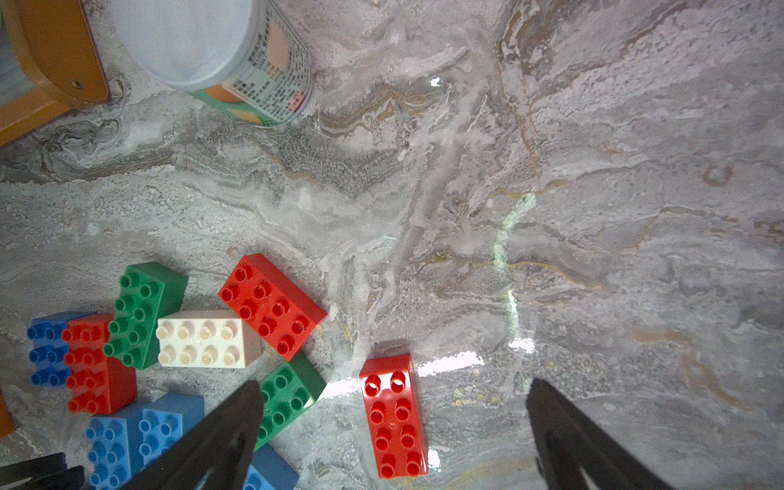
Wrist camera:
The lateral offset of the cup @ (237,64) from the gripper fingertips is 7.1 centimetres to the left.
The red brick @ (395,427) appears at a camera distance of 16.9 centimetres.
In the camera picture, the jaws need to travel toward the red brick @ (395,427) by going down.
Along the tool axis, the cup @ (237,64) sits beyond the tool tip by 8.2 centimetres.
